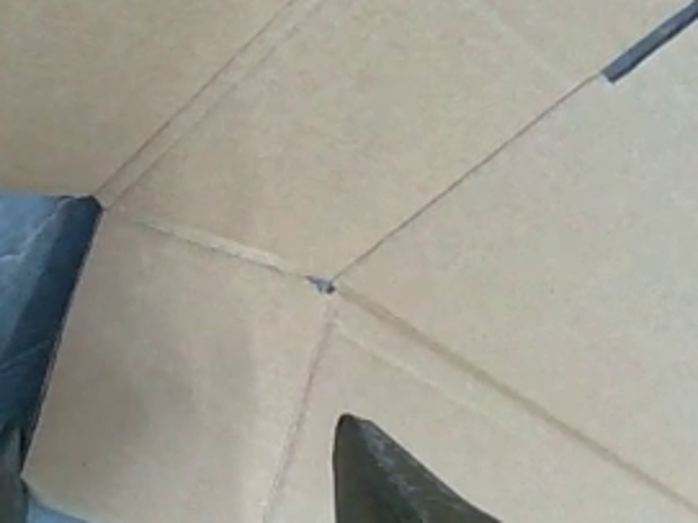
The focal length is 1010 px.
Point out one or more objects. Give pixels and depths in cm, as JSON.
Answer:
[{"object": "cardboard", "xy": [511, 86], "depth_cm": 18.8}]

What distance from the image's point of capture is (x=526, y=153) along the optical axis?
0.657 feet

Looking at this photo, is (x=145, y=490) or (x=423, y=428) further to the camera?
(x=423, y=428)

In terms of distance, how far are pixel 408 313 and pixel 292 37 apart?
6.8 centimetres

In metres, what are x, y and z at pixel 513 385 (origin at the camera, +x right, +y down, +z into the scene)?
(0.035, 0.027, 0.226)

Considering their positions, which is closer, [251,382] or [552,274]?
[251,382]

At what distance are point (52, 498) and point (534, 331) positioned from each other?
0.114 meters

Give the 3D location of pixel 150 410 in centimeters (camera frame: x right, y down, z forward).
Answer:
(-3.2, 2.4, 16.2)

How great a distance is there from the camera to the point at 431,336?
208 mm

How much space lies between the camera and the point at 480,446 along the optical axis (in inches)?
8.65

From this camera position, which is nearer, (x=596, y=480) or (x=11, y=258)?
(x=11, y=258)

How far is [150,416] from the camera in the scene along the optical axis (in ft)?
0.530

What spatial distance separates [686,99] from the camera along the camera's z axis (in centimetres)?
21.4

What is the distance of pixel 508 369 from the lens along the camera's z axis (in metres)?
0.223

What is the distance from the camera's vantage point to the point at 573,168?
0.685 feet

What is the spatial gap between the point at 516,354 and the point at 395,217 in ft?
0.165

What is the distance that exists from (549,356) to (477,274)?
32mm

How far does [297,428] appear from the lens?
0.184m
